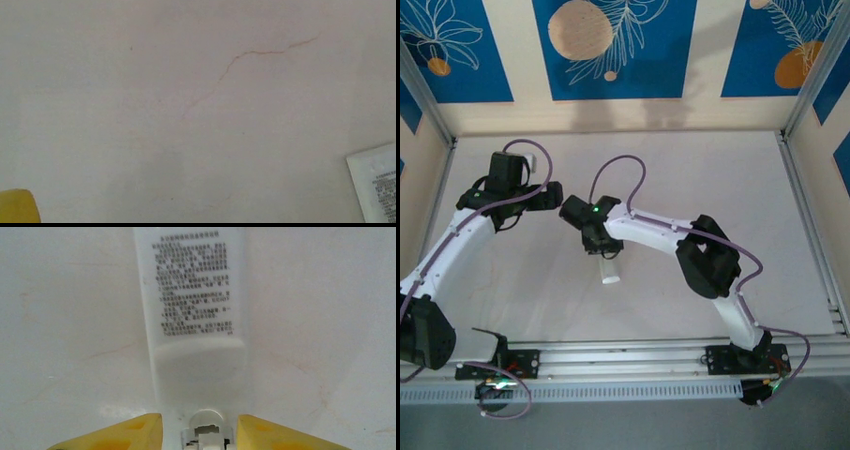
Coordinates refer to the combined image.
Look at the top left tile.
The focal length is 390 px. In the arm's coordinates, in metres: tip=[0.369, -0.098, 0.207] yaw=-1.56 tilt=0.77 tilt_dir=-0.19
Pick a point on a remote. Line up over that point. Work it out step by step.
Remote: pixel (387, 206)
Spot straight below the gripper: (182, 194)
Offset right in the image ≈ 0.143 m
Offset up in the image ≈ -0.011 m
Image right, in the arm's axes = (cos(yaw), sin(yaw)) = (cos(-1.56), sin(-1.56)) = (0.011, -1.000)
Image up, in the arm's axes = (-sin(yaw), cos(yaw)) = (1.000, 0.011)
Move = offset right · image right + offset up · image up = 0.143 · (0.011, -1.000) + (-0.011) · (1.000, 0.011) = (-0.009, -0.143) m
New position = tip + move = (0.369, -0.098) + (-0.009, -0.143) = (0.360, -0.241) m
Length of the move = √((-0.009)² + (-0.143)²) = 0.143 m
Lined up already (within 0.02 m)? 0.143 ≥ 0.02, so no
